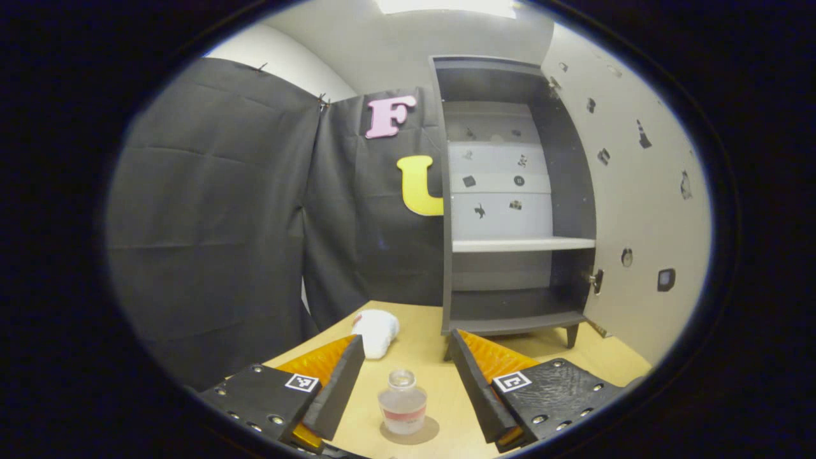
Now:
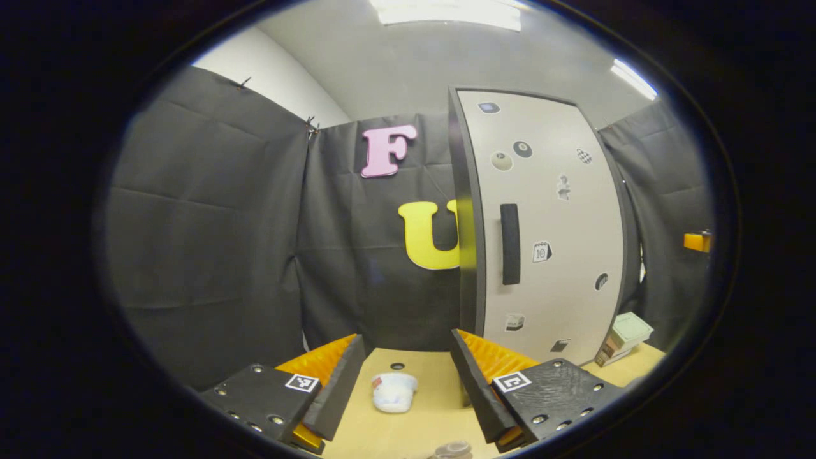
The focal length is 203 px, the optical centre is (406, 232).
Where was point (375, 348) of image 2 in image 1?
[369, 300]
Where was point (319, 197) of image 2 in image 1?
[328, 156]
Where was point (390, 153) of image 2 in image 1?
[391, 118]
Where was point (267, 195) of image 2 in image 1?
[281, 154]
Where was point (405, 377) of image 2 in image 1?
[386, 315]
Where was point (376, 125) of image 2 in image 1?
[380, 97]
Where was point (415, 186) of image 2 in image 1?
[413, 144]
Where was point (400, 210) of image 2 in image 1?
[399, 163]
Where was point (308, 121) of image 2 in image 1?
[320, 97]
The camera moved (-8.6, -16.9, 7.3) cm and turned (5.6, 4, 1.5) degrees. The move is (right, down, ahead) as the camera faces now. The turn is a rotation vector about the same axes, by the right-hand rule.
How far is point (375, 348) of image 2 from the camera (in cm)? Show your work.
In image 1: (369, 300)
Lens distortion: too large to triangulate
Depth by eye ≈ 83.0 cm
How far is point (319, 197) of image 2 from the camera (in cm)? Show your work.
In image 1: (328, 156)
Lens distortion: too large to triangulate
Depth by eye ≈ 95.5 cm
